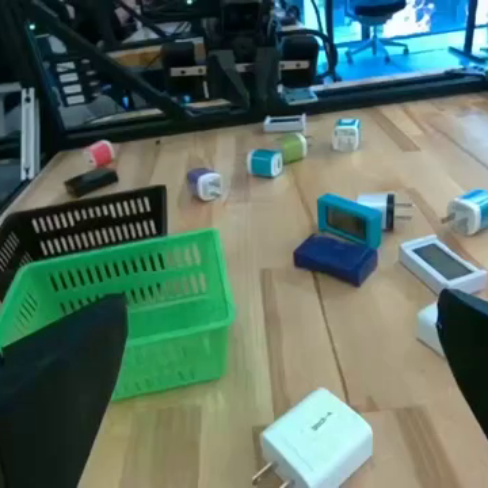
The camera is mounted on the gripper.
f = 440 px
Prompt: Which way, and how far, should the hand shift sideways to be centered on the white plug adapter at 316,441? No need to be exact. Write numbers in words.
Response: twenty-two millimetres right

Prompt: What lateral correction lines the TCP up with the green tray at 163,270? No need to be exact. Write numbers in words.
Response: seventy-nine millimetres left

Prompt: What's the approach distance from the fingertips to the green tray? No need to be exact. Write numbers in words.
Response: two hundred twenty-three millimetres

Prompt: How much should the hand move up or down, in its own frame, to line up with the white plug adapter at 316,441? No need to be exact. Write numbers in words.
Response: one hundred ten millimetres down

